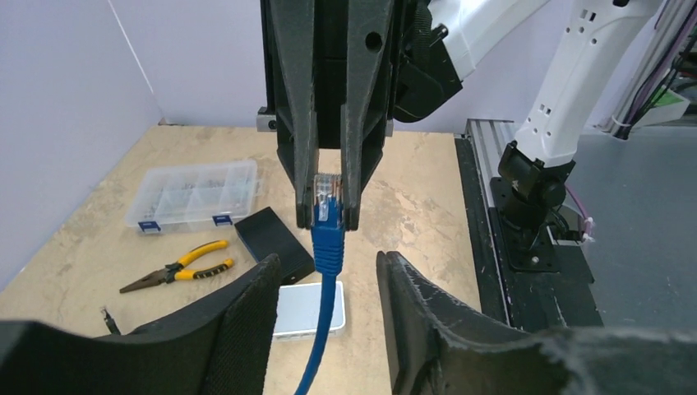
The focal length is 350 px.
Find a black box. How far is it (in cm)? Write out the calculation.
Position in the image: (269, 235)
Edges: (257, 262), (292, 232)
Span in pixels = √((292 - 257)² + (262 - 232)²) = 46 px
Real span ≈ 6.7 cm
Depth = focal length × real span / span in pixels = 350 × 6.7 / 46 = 51.0 cm
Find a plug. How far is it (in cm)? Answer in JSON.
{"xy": [326, 197], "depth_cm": 13.9}
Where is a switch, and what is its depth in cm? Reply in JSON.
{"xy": [293, 309], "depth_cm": 46.3}
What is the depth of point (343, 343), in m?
0.450
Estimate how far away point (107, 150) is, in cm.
70.1
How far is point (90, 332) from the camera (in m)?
0.472
